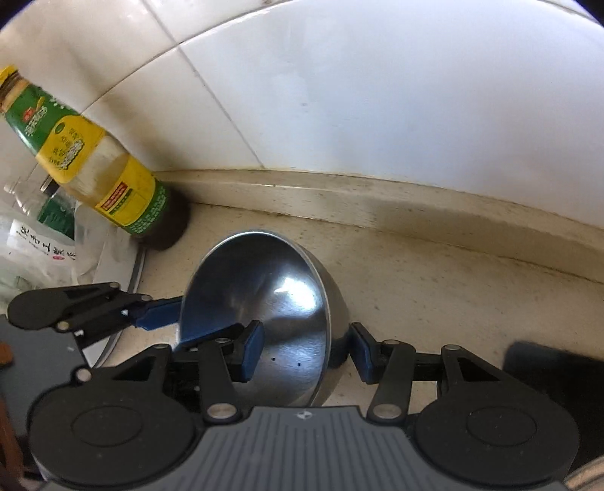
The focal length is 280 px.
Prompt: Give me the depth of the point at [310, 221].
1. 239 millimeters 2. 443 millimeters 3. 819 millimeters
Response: 1.

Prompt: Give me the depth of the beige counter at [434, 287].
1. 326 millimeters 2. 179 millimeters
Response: 2.

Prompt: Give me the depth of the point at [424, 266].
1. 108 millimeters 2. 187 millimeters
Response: 2.

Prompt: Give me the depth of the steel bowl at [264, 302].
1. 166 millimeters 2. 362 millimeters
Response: 1.

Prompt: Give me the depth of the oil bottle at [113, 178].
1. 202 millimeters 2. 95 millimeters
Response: 1.

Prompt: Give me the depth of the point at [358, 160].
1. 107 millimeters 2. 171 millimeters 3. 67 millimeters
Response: 2.

